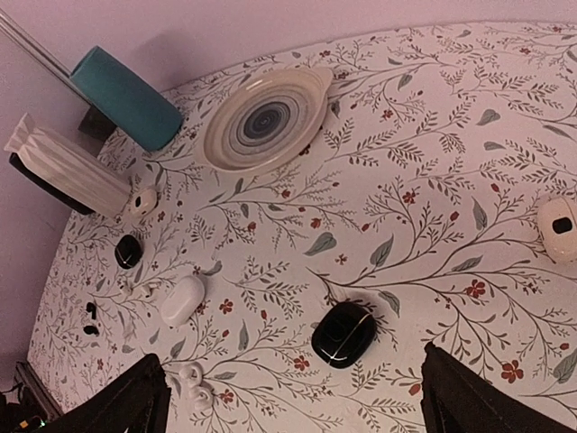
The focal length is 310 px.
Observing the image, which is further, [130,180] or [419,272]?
[130,180]

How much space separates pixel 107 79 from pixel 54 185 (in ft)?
0.63

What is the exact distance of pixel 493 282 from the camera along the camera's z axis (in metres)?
0.21

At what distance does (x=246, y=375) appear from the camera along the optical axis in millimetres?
268

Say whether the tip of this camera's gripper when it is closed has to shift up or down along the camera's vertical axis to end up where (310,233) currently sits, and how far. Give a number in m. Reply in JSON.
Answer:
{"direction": "up", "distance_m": 0.034}

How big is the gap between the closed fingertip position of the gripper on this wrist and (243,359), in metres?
0.21

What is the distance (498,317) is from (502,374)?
0.151ft

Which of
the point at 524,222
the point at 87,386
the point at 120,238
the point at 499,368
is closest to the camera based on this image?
the point at 499,368

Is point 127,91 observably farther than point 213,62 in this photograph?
No

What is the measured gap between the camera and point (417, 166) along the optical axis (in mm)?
286

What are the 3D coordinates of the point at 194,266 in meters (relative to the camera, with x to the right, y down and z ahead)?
(-0.116, 0.063, 0.358)

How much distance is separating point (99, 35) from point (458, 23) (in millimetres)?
688

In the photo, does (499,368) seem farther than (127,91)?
No

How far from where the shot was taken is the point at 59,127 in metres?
0.63

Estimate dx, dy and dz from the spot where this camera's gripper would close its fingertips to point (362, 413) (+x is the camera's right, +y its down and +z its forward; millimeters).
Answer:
(58, 109, 116)

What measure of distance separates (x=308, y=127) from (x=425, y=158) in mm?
133

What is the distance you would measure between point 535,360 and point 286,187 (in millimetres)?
303

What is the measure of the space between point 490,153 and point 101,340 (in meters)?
0.56

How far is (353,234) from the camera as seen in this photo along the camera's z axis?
28.6 centimetres

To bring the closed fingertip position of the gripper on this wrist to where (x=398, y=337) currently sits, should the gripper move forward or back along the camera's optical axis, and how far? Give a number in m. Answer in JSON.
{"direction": "forward", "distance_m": 0.133}

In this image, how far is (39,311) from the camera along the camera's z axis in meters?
0.53

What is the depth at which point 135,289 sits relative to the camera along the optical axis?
392 millimetres

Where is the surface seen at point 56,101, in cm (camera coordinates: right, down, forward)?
(-62.1, -30.1, 61.6)

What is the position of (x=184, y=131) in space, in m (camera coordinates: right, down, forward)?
(-0.188, -0.149, 0.514)

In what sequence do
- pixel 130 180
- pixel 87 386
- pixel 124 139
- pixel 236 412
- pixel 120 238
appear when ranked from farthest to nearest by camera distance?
pixel 124 139
pixel 130 180
pixel 120 238
pixel 87 386
pixel 236 412

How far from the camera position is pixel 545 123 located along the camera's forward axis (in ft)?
0.77

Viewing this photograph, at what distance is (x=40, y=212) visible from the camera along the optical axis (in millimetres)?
602
